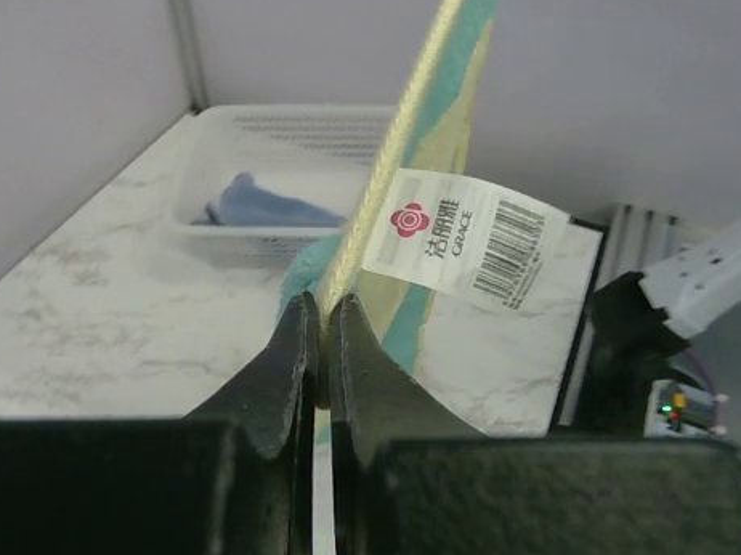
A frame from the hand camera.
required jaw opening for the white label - 2.7cm
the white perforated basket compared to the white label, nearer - the white label
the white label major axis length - 3.9cm
